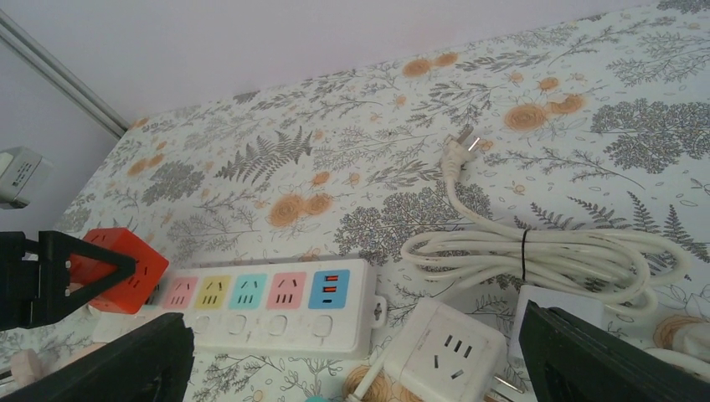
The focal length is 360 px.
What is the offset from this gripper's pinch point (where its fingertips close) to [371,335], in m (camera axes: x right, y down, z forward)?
(0.010, 0.075, 0.202)

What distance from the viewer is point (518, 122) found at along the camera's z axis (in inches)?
14.66

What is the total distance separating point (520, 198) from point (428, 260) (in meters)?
0.11

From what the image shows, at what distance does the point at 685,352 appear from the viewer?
194 mm

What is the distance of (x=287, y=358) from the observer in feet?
1.02

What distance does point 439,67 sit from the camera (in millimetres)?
476

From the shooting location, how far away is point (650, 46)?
0.37 m

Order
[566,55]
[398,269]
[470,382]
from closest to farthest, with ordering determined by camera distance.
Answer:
[470,382], [398,269], [566,55]

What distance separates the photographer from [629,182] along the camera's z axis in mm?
293

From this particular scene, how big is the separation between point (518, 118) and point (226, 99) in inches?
19.63

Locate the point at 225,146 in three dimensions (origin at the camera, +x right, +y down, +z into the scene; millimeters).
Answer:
(-202, -88, 554)

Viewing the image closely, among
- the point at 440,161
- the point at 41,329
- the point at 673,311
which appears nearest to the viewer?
the point at 673,311

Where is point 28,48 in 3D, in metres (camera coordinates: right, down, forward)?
(-0.569, -0.271, 0.620)

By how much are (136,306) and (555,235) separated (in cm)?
36.1

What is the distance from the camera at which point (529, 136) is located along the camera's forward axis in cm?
35.8

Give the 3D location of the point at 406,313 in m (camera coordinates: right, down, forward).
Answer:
(0.041, 0.090, 0.297)

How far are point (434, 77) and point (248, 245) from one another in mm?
315

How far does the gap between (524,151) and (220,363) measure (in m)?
0.35

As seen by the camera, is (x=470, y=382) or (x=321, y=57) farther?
(x=321, y=57)

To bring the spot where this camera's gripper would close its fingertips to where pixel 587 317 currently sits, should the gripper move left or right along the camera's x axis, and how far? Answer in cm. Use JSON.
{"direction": "right", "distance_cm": 14.3}

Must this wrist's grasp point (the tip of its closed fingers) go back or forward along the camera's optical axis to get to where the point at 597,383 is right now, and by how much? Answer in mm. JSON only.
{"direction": "back", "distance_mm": 25}

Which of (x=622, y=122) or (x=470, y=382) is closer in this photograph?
(x=470, y=382)

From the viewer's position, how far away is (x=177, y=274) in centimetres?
37.9

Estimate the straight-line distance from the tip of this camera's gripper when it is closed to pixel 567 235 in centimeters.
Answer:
20.6

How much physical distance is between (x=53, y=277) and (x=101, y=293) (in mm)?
56

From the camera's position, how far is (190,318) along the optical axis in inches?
13.27

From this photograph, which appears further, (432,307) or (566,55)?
(566,55)
